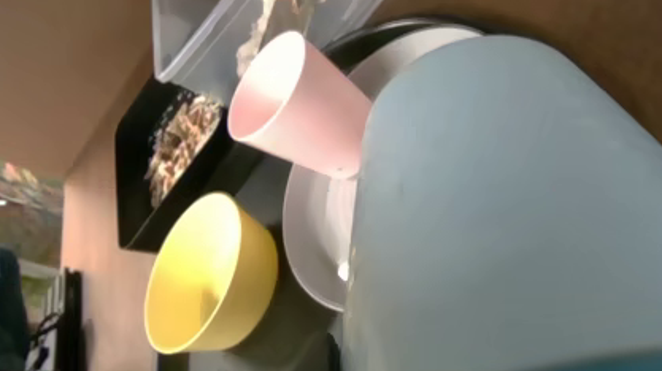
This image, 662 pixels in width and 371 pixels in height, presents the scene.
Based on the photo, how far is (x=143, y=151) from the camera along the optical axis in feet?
2.23

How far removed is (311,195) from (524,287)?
31.3cm

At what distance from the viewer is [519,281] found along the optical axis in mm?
66

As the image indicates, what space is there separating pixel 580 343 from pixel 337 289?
0.873 ft

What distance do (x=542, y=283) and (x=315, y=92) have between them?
0.24 m

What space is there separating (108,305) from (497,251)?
608 millimetres

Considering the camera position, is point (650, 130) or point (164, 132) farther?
point (164, 132)

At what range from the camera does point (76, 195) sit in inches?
34.50

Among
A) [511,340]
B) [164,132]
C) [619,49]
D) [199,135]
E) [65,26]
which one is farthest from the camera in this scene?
[65,26]

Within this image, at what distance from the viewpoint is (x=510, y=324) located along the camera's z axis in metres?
0.06

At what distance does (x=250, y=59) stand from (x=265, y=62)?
4.67 inches

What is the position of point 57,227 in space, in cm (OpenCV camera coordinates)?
(-130.8, 20.1, 251.3)

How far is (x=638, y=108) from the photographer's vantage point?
0.24 meters

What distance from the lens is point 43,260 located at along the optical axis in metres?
2.43

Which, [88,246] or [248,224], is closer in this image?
[248,224]

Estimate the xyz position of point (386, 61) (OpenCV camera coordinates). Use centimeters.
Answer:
(4.0, -8.8, 36.2)

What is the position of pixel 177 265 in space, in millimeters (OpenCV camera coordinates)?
(-125, 65, 427)

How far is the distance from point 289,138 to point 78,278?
52.8cm

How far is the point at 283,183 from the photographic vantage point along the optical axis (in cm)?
43.0

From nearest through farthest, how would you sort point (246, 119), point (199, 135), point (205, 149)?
1. point (246, 119)
2. point (205, 149)
3. point (199, 135)

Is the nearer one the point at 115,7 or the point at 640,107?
the point at 640,107

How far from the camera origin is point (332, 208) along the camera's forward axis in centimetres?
36.3

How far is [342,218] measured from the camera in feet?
1.16
